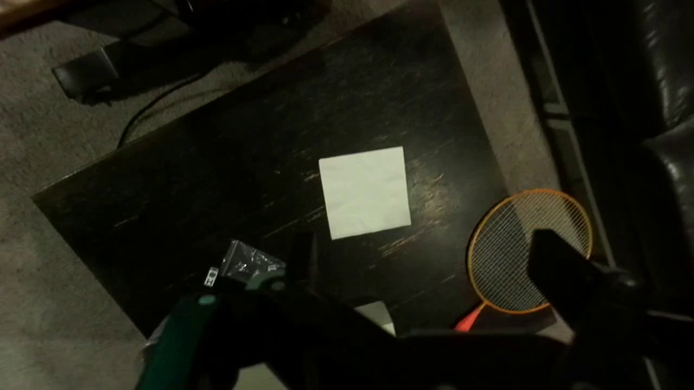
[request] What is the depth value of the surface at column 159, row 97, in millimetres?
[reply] 1075 mm
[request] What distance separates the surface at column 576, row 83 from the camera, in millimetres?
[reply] 929 mm
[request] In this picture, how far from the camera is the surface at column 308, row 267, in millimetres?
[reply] 129 mm
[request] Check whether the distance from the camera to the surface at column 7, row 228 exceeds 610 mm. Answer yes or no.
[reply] yes
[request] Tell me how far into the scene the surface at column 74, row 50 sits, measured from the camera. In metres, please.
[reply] 1.030 m
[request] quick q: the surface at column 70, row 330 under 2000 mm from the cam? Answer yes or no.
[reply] yes
